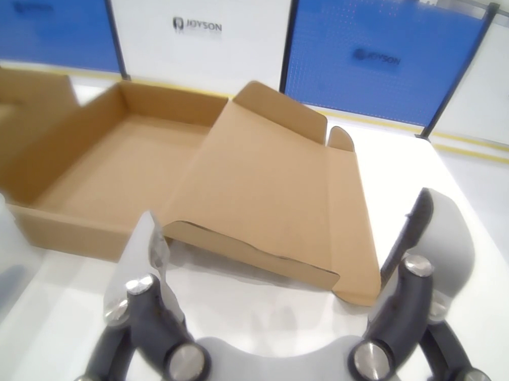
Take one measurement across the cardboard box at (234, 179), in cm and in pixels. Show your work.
Physical size ≈ 48.6 cm
Opposite edges: (31, 144), (365, 203)
Size in pixels = √((365 - 31)² + (203 - 144)²) = 339 px
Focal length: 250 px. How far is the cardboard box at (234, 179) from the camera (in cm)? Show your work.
Distance from the camera = focal length × physical size / size in pixels = 250 × 48.6 / 339 = 35.8 cm
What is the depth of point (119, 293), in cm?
7.8
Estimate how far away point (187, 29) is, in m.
1.939
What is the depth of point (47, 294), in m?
0.240
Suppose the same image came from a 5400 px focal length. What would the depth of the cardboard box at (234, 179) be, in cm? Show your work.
Distance from the camera = focal length × physical size / size in pixels = 5400 × 48.6 / 339 = 774.2 cm
